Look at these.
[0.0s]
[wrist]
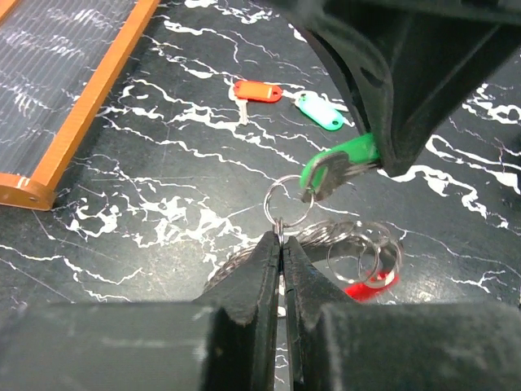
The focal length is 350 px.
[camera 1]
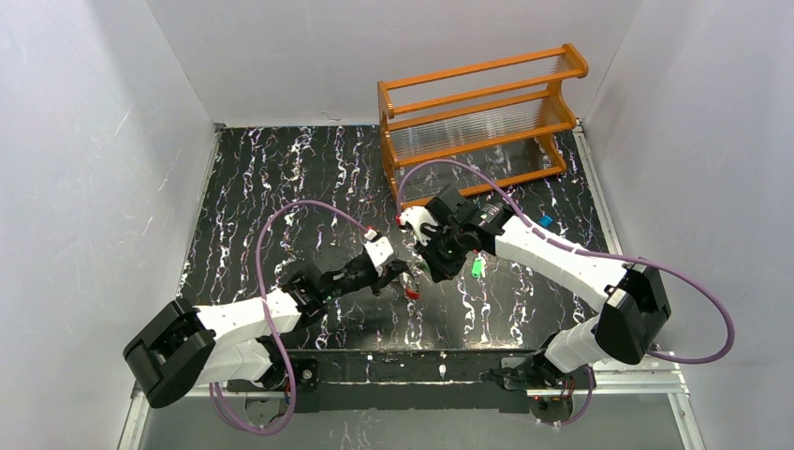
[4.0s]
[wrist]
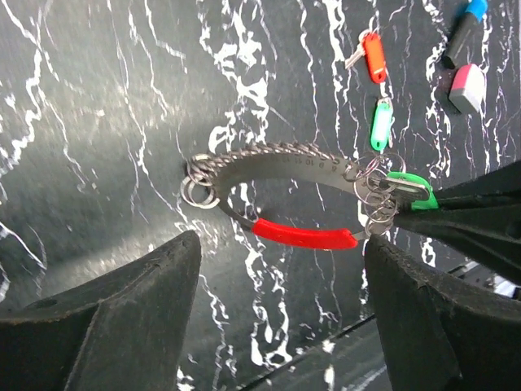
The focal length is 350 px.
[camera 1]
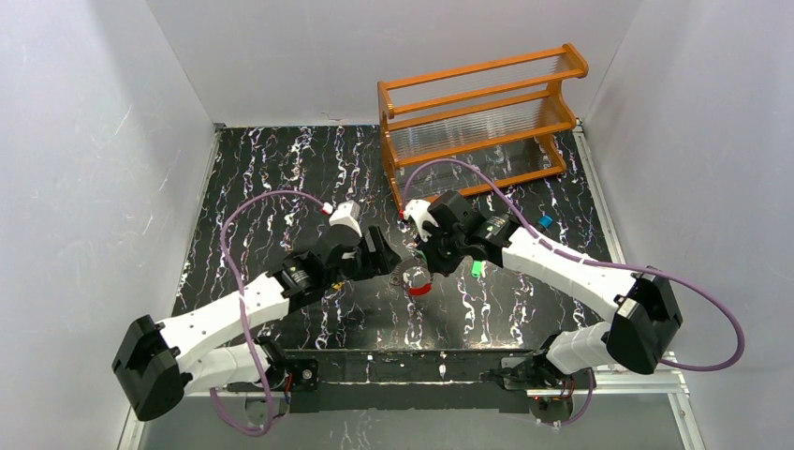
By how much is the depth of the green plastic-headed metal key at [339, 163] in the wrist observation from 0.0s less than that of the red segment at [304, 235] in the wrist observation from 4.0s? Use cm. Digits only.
10.3
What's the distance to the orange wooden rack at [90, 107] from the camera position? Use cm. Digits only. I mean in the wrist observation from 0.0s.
32.3
